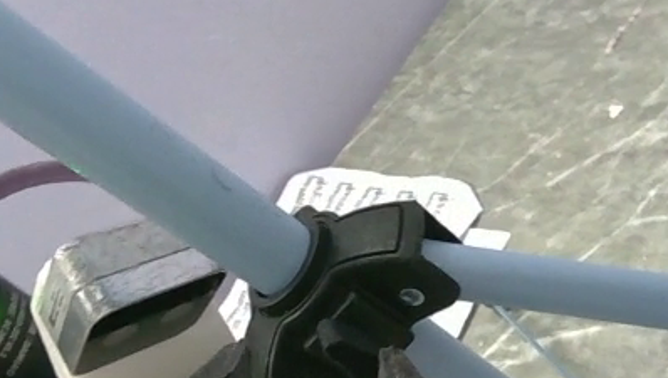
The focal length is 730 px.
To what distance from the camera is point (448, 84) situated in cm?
70.6

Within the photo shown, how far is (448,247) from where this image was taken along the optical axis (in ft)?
0.518

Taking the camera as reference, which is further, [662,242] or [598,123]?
[598,123]

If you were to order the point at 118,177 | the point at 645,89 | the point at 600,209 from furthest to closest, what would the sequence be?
the point at 645,89 → the point at 600,209 → the point at 118,177

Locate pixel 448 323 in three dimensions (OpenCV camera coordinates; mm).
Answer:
(81, 95, 506)

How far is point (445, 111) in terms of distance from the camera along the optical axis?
68.3 centimetres

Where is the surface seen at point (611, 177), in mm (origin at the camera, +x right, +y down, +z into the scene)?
(183, -7, 480)

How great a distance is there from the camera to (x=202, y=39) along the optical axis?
29.09 inches

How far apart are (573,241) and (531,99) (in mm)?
163

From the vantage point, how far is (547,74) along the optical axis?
59.9 centimetres

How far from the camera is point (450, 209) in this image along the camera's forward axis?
58.7 cm

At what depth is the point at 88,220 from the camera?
72.1cm

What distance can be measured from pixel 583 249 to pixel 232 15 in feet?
1.443

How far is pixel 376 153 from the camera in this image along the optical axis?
732 mm

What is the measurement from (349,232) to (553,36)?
1.679ft

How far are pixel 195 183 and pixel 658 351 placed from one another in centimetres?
31.4

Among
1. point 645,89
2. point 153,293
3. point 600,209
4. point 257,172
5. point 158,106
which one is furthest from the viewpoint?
point 257,172

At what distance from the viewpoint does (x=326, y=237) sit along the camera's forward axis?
16.7 centimetres

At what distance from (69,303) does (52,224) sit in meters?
0.563

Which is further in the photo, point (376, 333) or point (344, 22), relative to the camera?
point (344, 22)

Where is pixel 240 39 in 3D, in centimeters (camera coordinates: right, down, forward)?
(-9.4, -14.9, 75.6)

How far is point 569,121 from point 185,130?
1.259ft

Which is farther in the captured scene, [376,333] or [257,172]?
[257,172]
